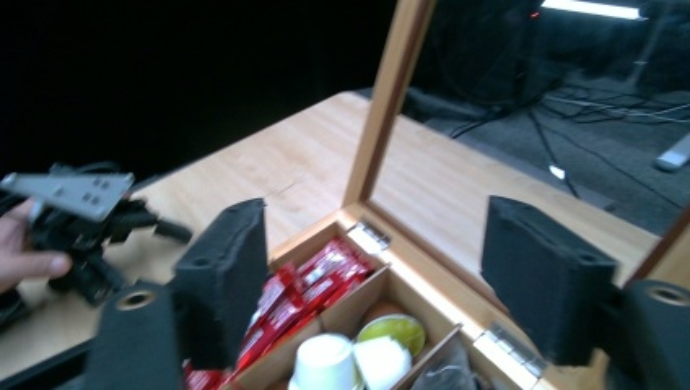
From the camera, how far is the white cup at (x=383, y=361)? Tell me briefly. It's 239mm away.
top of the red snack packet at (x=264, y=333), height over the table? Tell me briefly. Its top is 80mm up.
